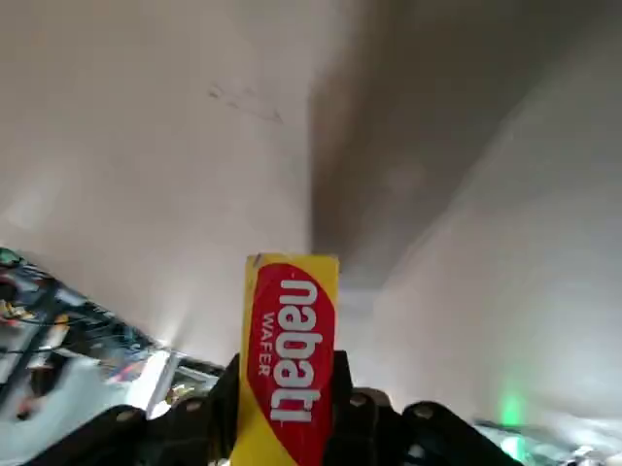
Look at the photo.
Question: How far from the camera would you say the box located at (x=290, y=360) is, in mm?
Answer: Approx. 123mm

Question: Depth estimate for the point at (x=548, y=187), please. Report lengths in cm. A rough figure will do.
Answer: Approx. 15cm

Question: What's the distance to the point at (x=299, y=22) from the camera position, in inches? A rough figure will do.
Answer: Approx. 4in

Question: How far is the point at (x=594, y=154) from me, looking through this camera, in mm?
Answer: Approx. 128mm

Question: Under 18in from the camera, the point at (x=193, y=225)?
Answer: Yep

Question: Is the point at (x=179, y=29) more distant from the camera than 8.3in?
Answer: Nope

